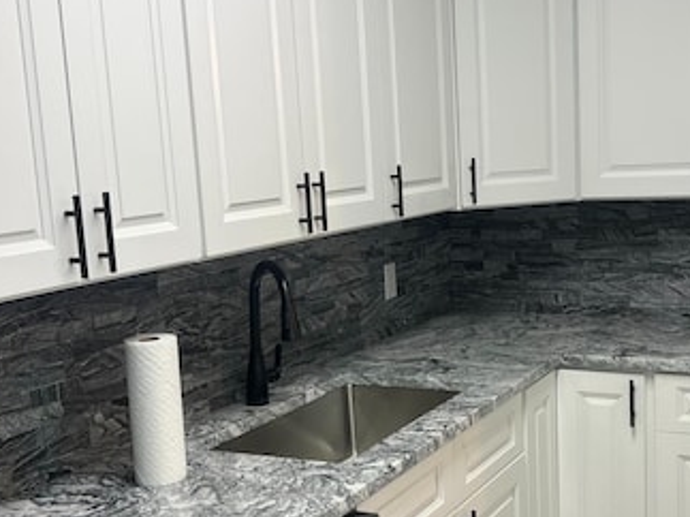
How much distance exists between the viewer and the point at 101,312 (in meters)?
2.02

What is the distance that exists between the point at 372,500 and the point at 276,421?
506mm

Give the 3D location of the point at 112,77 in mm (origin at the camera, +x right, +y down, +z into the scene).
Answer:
(-394, -307, 1682)

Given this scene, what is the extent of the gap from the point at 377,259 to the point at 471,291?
598 mm

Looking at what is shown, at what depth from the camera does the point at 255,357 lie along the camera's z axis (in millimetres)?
2300

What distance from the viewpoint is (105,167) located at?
167cm

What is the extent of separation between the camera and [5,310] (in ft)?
5.95

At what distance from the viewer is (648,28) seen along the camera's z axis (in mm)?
2794

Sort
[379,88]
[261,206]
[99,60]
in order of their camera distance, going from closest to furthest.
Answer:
[99,60]
[261,206]
[379,88]

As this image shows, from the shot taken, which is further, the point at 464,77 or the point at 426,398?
the point at 464,77

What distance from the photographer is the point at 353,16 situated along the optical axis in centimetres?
238

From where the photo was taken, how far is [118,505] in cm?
172

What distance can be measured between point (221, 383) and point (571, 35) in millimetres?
1523

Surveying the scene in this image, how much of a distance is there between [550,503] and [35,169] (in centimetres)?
180

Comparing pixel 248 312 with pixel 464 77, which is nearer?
pixel 248 312

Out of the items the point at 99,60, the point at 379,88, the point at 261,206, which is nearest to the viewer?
the point at 99,60

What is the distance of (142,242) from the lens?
1737 millimetres

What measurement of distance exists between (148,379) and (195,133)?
1.57 ft

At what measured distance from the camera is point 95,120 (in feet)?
5.40

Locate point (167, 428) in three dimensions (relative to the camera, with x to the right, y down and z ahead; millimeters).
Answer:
(-328, 318, 1797)

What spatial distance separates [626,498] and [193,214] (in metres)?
1.59

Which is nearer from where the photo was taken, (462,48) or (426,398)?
(426,398)

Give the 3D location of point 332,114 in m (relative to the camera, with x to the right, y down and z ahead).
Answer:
(-0.03, -0.34, 2.29)
